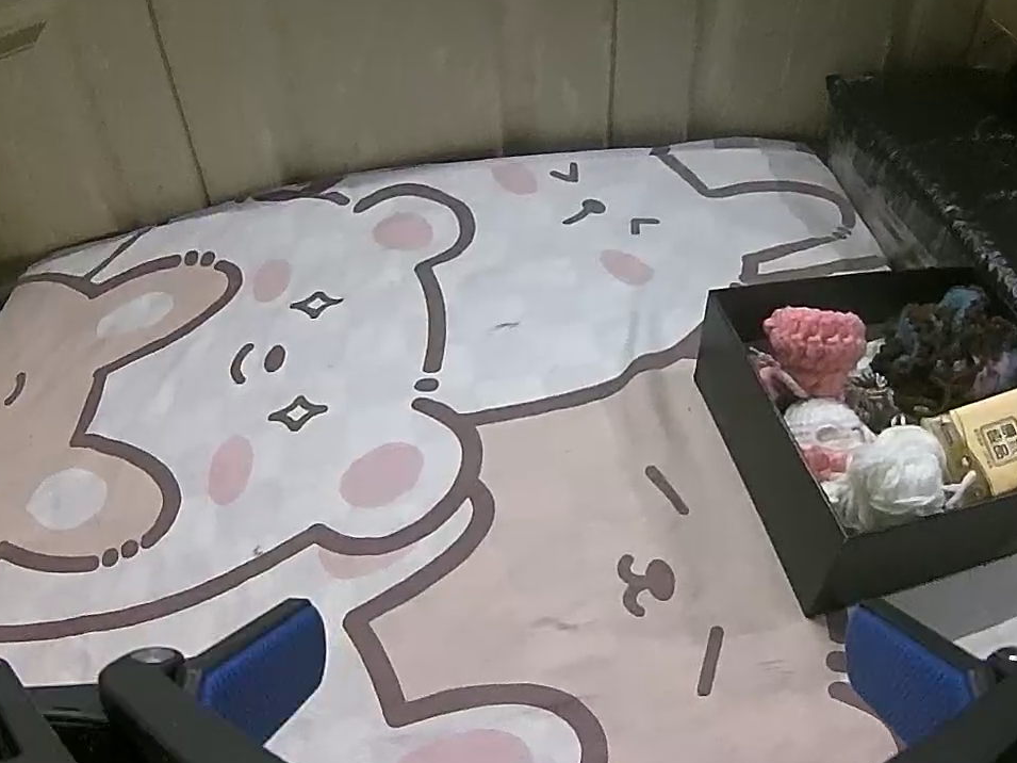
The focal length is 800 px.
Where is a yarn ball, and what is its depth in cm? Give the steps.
Position in the image: (820, 343)
Endpoints: (770, 347), (859, 357)
Size in pixels = sqrt((859 - 770)^2 + (357 - 347)^2) = 90 px
Physical size ≈ 4.7 cm
Distance from the camera = focal length * physical size / size in pixels = 800 * 4.7 / 90 = 41.8 cm
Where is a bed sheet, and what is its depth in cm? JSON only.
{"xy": [412, 401], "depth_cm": 47.5}
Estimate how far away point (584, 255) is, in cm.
57.1
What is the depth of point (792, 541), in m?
0.39
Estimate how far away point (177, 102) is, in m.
0.53
